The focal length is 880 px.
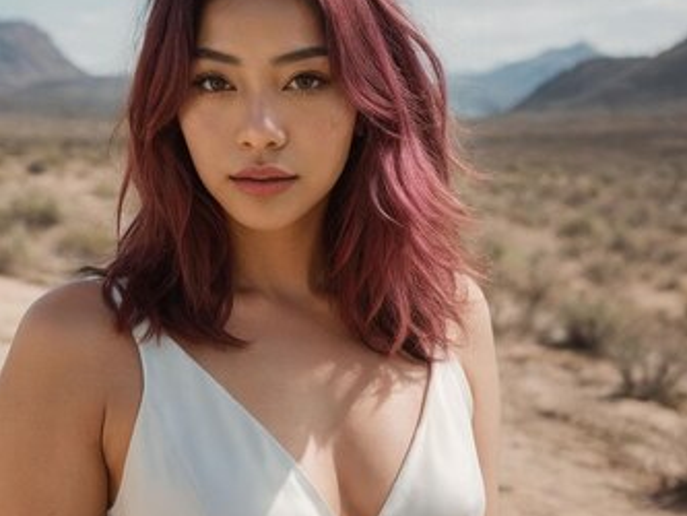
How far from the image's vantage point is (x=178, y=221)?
1.76 meters

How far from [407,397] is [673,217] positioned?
20.8 m

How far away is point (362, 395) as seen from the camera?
1805 millimetres

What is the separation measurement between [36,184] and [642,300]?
55.9ft

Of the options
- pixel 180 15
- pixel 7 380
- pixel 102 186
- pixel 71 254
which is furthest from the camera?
pixel 102 186

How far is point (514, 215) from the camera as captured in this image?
21421mm

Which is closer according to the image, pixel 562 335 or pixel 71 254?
pixel 562 335

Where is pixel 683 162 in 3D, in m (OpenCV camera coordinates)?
(16.11, -4.65, 43.73)

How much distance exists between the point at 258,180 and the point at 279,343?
13.6 inches

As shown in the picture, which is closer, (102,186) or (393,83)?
(393,83)

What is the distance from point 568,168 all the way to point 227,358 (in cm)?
3954

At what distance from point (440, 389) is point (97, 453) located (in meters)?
0.73

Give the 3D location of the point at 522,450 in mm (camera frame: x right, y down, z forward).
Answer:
(1202, 1301, 6231)

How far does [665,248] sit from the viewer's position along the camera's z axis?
16.4 metres

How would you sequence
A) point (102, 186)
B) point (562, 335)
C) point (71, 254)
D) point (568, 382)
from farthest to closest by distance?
point (102, 186), point (71, 254), point (562, 335), point (568, 382)

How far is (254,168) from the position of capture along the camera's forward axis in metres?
1.66

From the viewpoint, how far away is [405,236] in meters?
2.01

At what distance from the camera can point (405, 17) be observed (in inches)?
75.1

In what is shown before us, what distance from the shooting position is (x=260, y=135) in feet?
5.33

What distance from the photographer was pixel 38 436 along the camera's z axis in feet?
4.59

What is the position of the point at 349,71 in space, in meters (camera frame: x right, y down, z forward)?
(0.01, -0.37, 1.73)

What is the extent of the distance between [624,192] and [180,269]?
27.5m

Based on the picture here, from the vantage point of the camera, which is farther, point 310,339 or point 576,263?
point 576,263
